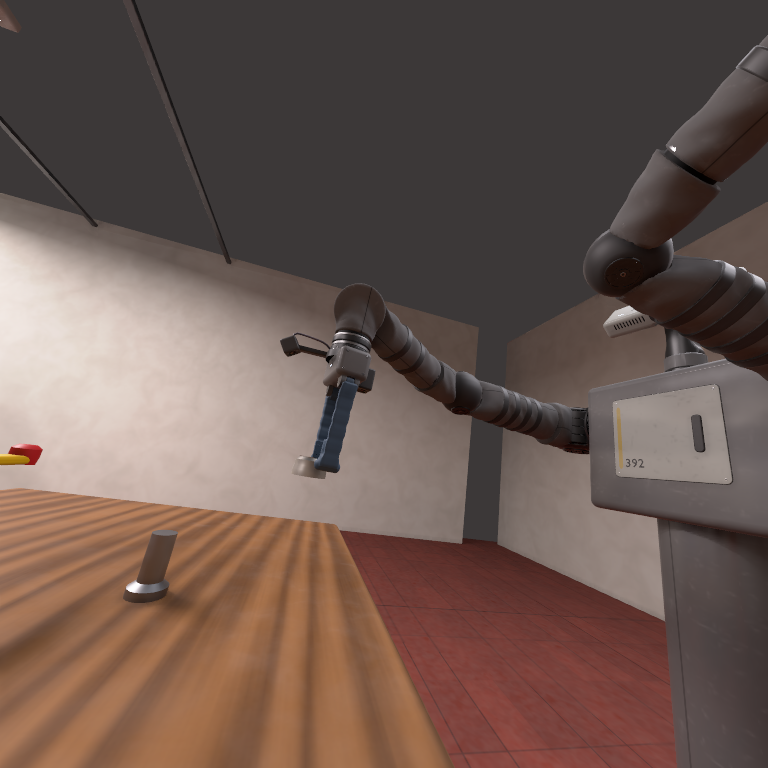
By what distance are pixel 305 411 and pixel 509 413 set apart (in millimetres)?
4574

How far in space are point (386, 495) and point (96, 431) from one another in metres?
4.294

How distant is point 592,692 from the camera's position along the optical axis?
1721 mm

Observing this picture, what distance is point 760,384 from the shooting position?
45.0 centimetres

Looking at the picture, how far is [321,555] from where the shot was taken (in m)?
0.620

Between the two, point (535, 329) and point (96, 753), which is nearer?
point (96, 753)

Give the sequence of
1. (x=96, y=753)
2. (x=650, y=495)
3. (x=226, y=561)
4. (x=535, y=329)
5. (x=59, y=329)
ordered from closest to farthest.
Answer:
(x=96, y=753)
(x=226, y=561)
(x=650, y=495)
(x=59, y=329)
(x=535, y=329)

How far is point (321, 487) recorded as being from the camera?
478.2 cm

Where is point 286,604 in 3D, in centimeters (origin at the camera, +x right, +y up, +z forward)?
(-12.9, -29.1, 39.8)

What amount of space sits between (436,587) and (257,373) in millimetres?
3896

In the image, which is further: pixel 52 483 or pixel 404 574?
pixel 52 483

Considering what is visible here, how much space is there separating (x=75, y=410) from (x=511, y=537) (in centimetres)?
703.3

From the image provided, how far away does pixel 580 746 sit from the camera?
1332 mm

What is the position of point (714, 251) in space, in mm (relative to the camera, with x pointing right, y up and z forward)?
(3613, 1448, 3295)

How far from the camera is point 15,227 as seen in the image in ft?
14.729

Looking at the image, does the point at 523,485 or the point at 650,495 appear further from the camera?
the point at 523,485

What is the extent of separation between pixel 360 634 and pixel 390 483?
4.916 meters

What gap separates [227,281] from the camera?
16.795 ft

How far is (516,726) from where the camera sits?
4.549ft

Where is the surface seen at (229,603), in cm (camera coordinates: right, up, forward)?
(-19.4, -27.5, 37.8)

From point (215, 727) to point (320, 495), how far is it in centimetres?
486.8

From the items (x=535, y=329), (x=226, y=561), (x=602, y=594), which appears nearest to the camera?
(x=226, y=561)

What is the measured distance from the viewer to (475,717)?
4.596 feet
